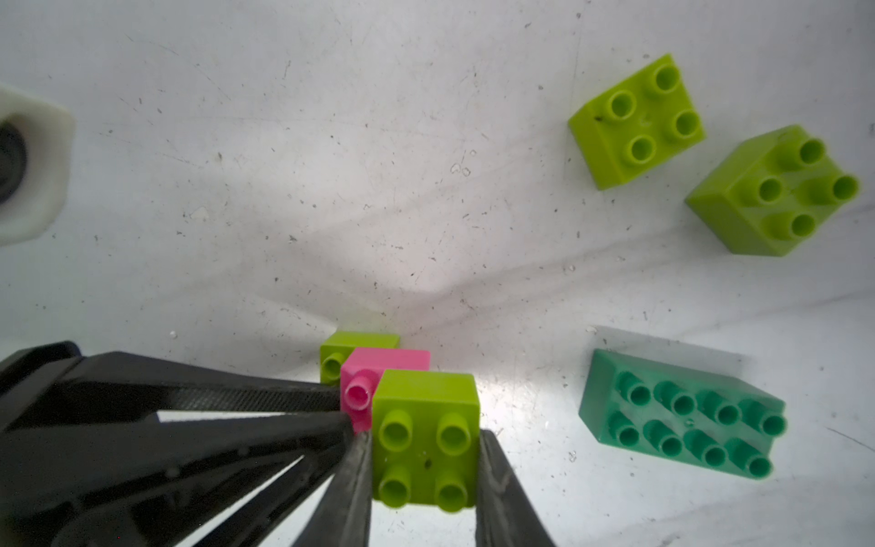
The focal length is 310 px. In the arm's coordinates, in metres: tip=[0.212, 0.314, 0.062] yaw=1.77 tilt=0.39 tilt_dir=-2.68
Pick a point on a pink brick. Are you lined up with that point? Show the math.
Pink brick: at (369, 361)
Where the gripper would land: (430, 447)
Error right in the image ≈ -0.025 m
Error up in the image ≈ 0.018 m
Image right, in the arm's axes = (cos(yaw), sin(yaw)) = (cos(1.77), sin(1.77)) = (-0.198, 0.980)
Image up, in the arm's axes = (-sin(yaw), cos(yaw)) = (-0.980, -0.198)
Move = error right * image right + error up * image up = -0.025 * (-0.198, 0.980) + 0.018 * (-0.980, -0.198) = (-0.013, -0.028) m
Target = tip + move = (0.212, 0.314) + (-0.013, -0.028) = (0.199, 0.286) m
Length of the move = sqrt((-0.013)^2 + (-0.028)^2) = 0.031 m
Lined up (within 0.02 m)? 0.031 >= 0.02, so no
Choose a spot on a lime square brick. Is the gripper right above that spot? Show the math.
Lime square brick: at (335, 350)
Where the gripper would land: (430, 447)
Error right in the image ≈ -0.043 m
Error up in the image ≈ 0.018 m
Image right, in the arm's axes = (cos(yaw), sin(yaw)) = (cos(1.77), sin(1.77)) = (-0.198, 0.980)
Image up, in the arm's axes = (-sin(yaw), cos(yaw)) = (-0.980, -0.198)
Move = error right * image right + error up * image up = -0.043 * (-0.198, 0.980) + 0.018 * (-0.980, -0.198) = (-0.009, -0.046) m
Target = tip + move = (0.212, 0.314) + (-0.009, -0.046) = (0.203, 0.268) m
Length of the move = sqrt((-0.009)^2 + (-0.046)^2) = 0.047 m
Lined up (within 0.02 m)? 0.047 >= 0.02, so no
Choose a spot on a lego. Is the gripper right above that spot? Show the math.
Lego: at (700, 418)
Where the gripper would land: (430, 447)
Error right in the image ≈ 0.102 m
Error up in the image ≈ -0.003 m
Image right, in the arm's axes = (cos(yaw), sin(yaw)) = (cos(1.77), sin(1.77)) = (-0.198, 0.980)
Image up, in the arm's axes = (-sin(yaw), cos(yaw)) = (-0.980, -0.198)
Move = error right * image right + error up * image up = 0.102 * (-0.198, 0.980) + (-0.003) * (-0.980, -0.198) = (-0.017, 0.101) m
Target = tip + move = (0.212, 0.314) + (-0.017, 0.101) = (0.195, 0.415) m
Length of the move = sqrt((-0.017)^2 + 0.101^2) = 0.102 m
Lined up (within 0.02 m)? 0.102 >= 0.02, so no
